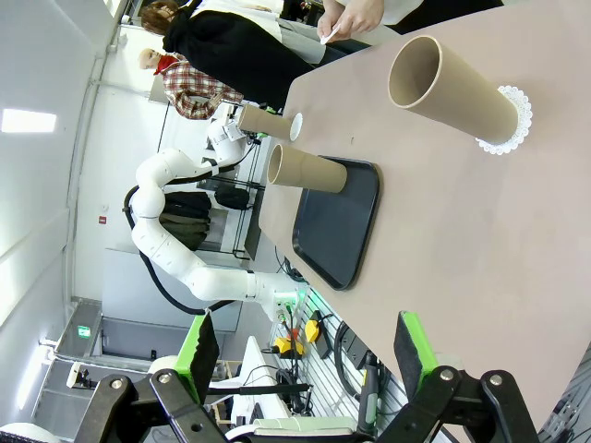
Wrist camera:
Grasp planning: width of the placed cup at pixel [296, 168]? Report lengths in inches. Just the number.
2.8
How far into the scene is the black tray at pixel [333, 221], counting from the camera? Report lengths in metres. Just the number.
0.745
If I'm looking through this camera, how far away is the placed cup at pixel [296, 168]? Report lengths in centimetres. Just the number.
66.0
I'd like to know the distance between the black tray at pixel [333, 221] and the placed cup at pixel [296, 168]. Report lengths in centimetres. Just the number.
15.8
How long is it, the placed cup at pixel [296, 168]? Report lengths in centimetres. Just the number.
17.4
